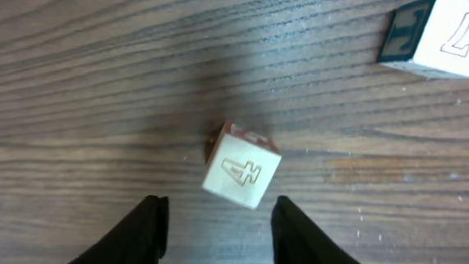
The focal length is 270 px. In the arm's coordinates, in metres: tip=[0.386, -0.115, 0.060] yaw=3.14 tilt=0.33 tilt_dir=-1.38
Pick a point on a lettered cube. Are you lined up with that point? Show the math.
Lettered cube: at (245, 156)
Going straight down, the gripper lands at: (213, 179)
Gap right in the picture ≈ 0.015 m
Gap up in the picture ≈ 0.011 m
Picture right, in the arm's axes = (cos(yaw), sin(yaw)) = (cos(3.14), sin(3.14)) = (-1.000, 0.002)
Picture up, in the arm's axes = (-sin(yaw), cos(yaw)) = (-0.002, -1.000)
Move = gap right * picture right + gap up * picture up = 0.015 * (-1.000, 0.002) + 0.011 * (-0.002, -1.000) = (-0.015, -0.011) m
New position = tip + move = (0.386, -0.115) + (-0.015, -0.011) = (0.371, -0.126) m
Distance to move = sqrt((-0.015)^2 + (-0.011)^2) = 0.019 m
Lined up (within 0.02 m)? 0.019 < 0.02, so yes
